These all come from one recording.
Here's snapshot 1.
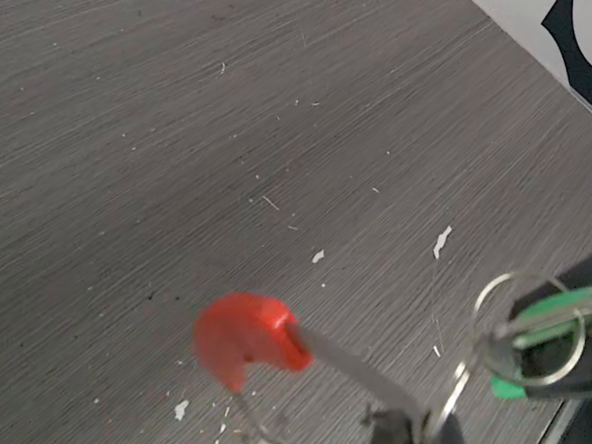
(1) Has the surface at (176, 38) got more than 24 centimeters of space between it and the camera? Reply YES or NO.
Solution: YES
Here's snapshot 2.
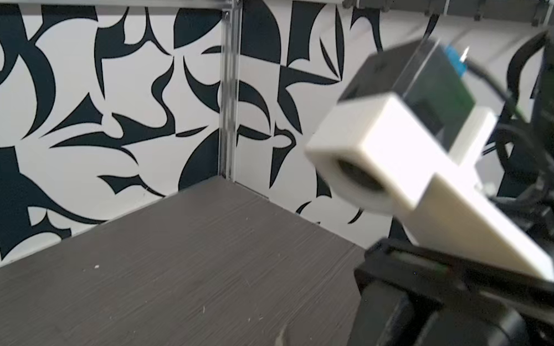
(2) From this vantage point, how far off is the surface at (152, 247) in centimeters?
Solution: 70.8
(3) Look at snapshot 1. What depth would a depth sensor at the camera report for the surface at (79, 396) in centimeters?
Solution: 41.0
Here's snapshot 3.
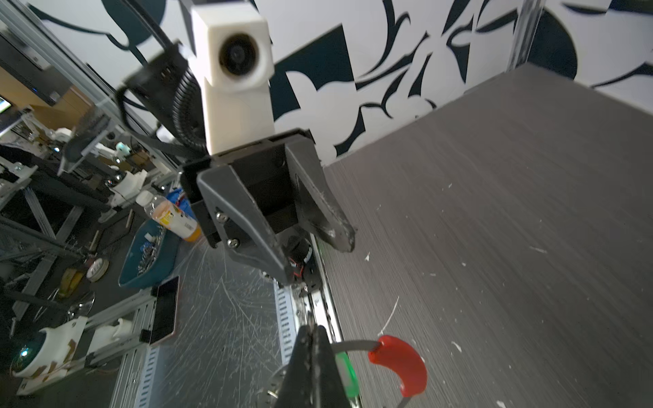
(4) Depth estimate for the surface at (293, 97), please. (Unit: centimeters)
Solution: 63.0
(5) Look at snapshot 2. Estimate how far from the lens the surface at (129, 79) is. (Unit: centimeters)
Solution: 74.5
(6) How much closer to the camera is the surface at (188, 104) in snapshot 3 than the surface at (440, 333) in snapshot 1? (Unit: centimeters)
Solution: 28.1
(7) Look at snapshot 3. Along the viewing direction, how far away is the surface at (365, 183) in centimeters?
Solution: 62.2
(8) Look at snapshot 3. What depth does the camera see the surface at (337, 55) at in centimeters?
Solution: 58.2
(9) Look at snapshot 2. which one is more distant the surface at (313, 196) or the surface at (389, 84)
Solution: surface at (313, 196)
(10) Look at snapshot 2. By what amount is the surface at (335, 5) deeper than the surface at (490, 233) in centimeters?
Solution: 61.5
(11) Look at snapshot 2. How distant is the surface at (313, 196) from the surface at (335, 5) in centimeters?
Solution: 40.0
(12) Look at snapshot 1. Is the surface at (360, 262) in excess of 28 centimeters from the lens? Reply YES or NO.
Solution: YES
